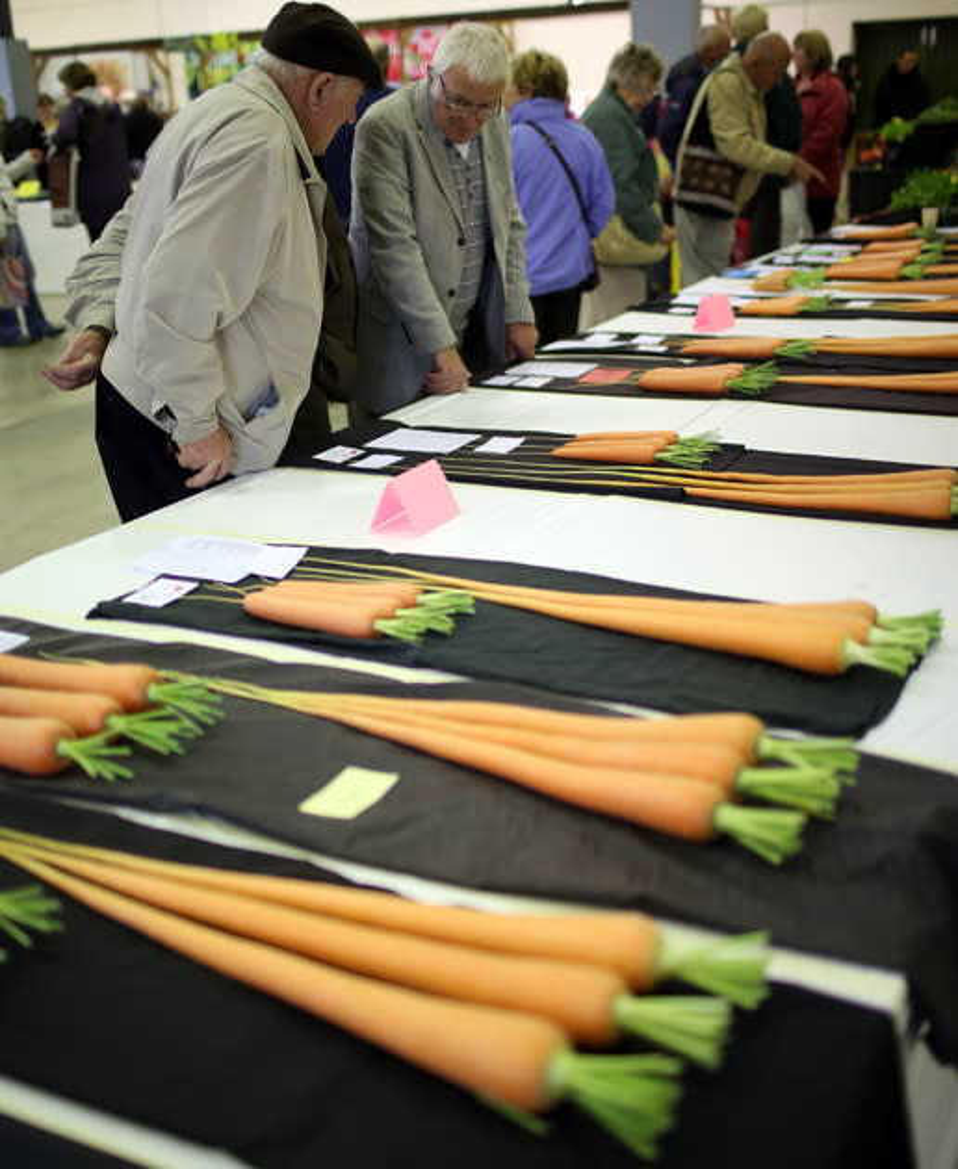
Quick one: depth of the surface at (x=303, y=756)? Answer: 2.05 metres
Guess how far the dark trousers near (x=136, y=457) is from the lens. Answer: 3.07 metres
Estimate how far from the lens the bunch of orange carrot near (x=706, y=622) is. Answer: 2.22 metres
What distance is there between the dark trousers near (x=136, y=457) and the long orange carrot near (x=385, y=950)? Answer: 1.59 metres
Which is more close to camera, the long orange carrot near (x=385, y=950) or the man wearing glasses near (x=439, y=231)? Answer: the long orange carrot
